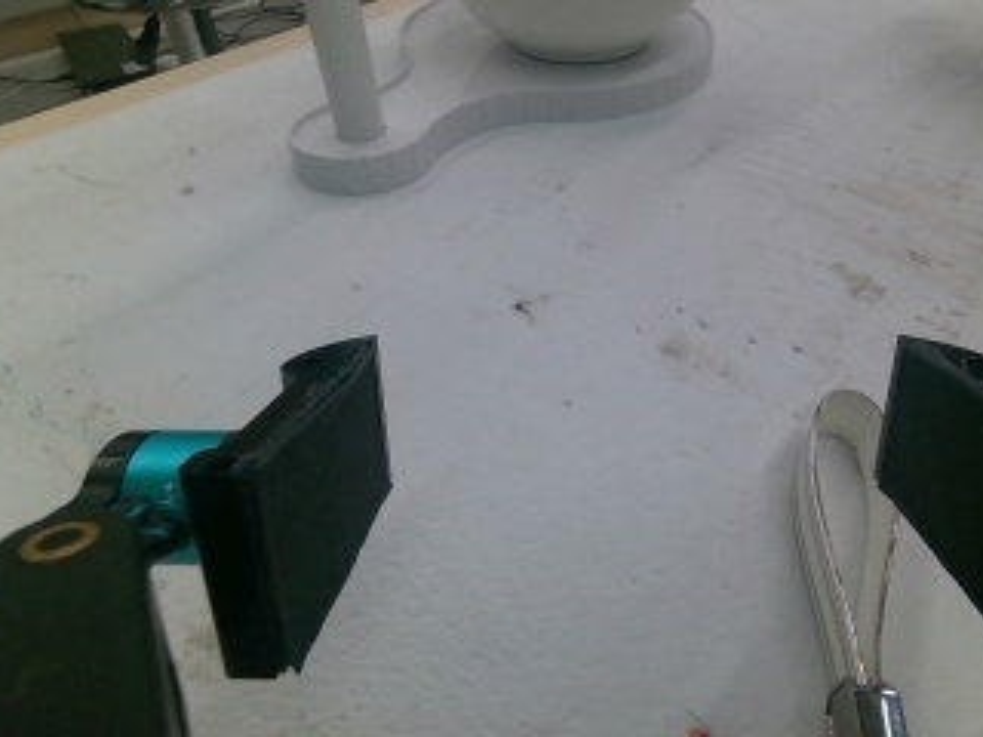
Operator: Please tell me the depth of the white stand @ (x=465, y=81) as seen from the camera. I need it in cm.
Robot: It's roughly 31.0 cm from the lens.
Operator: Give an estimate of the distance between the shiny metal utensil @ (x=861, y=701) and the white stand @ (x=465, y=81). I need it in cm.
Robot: My estimate is 29.1 cm.
